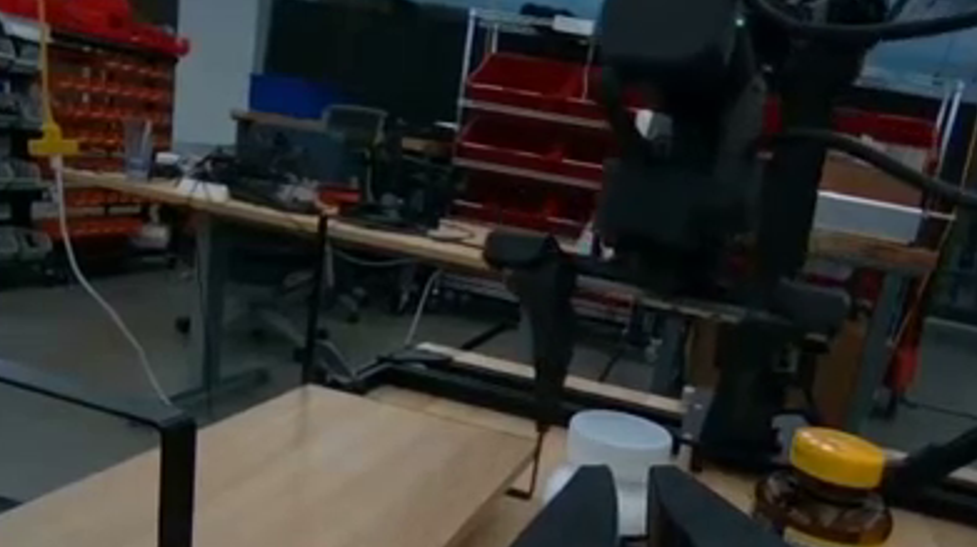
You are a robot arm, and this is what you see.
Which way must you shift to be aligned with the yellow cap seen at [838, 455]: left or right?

Right

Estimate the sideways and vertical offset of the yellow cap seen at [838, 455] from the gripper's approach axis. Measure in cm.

Right by 12.6 cm, then down by 12.5 cm

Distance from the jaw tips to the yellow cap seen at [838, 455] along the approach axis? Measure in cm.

27.4 cm

